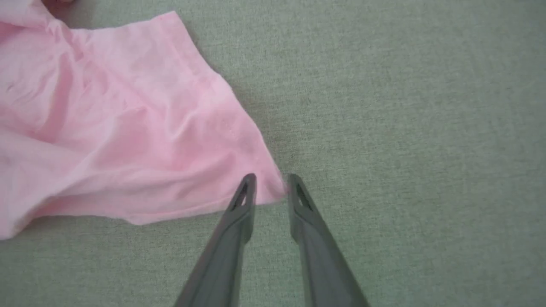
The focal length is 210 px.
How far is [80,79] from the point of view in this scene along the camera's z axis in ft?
0.555

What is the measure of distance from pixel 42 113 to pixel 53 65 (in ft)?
0.159

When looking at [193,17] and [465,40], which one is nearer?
[465,40]

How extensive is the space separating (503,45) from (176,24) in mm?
266

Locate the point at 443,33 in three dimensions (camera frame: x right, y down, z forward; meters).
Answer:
(0.136, -0.109, 0.162)

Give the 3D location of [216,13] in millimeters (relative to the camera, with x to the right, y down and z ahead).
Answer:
(-52, -141, 187)

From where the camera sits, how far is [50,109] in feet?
0.510

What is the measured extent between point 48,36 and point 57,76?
5.1 cm

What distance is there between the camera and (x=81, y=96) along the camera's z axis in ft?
0.543

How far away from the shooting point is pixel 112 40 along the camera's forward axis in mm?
176

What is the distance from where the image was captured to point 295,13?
17.8 centimetres

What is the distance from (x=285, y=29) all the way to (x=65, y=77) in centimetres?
18.9

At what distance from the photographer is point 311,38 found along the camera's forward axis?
0.174m

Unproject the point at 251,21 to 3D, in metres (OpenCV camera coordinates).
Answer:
(-0.019, -0.127, 0.180)

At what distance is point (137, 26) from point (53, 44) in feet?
0.256

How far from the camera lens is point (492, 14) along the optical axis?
0.162 meters

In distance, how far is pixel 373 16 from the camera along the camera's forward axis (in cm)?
17.2

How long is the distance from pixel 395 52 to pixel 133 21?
0.236m

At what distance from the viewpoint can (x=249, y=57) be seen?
0.566 feet
